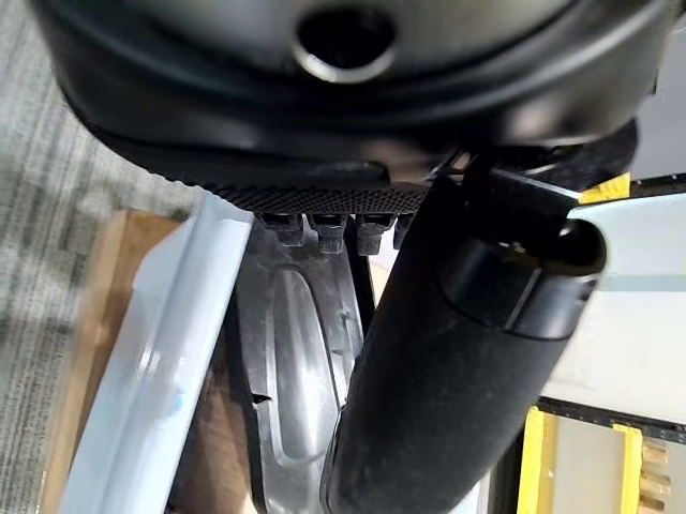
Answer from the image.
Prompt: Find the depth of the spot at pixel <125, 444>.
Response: 0.199 m

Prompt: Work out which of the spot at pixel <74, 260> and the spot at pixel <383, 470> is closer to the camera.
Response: the spot at pixel <383, 470>

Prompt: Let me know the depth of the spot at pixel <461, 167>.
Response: 0.061 m

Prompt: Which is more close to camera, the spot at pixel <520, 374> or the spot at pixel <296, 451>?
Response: the spot at pixel <520, 374>

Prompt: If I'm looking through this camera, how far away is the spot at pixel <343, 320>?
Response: 0.324 m

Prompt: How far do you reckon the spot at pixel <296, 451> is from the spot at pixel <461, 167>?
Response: 0.295 m

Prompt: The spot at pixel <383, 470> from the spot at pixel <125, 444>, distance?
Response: 0.192 m

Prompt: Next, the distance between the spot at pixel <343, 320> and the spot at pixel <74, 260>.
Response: 0.471 m

